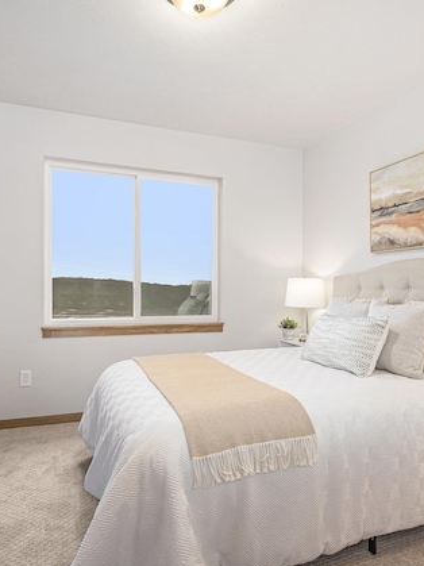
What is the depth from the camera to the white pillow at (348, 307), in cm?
289.1
